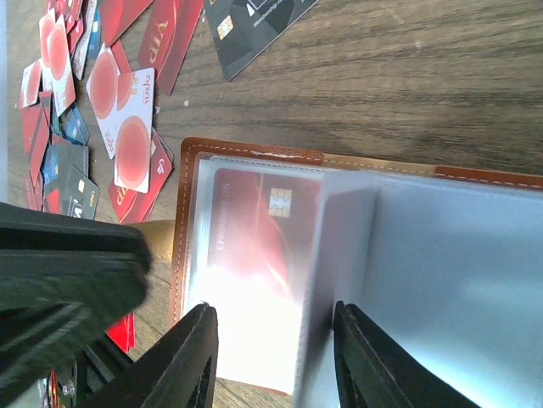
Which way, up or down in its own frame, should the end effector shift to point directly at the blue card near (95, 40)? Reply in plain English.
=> In the tool frame, pointing straight at the blue card near (95, 40) requires the gripper to move up.
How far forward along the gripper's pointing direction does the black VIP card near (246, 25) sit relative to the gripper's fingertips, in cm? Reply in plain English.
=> Counting only the direction the gripper points, the black VIP card near (246, 25) is ahead of the jaw tips by 11.5 centimeters.
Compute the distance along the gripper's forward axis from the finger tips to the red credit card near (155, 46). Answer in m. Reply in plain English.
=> For the fingertips to be even with the red credit card near (155, 46), the arm must advance 0.173 meters.
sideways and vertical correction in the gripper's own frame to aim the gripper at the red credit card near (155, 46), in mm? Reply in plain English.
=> Aligning the claw with the red credit card near (155, 46) in the tool frame takes 81 millimeters left and 74 millimeters up.
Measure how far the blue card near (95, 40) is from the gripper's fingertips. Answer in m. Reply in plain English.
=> From the end effector fingertips to the blue card near (95, 40) it is 0.300 meters.
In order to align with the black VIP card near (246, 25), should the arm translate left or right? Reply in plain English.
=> Aligning the TCP with the black VIP card near (246, 25) requires a shift to the left.
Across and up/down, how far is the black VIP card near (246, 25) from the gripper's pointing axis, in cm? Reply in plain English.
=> The alignment correction needed for the black VIP card near (246, 25) in the gripper frame is 1.5 centimeters left and 8.2 centimeters up.
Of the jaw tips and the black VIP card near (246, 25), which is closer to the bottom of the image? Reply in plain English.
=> The jaw tips are closer to the bottom edge than the black VIP card near (246, 25).
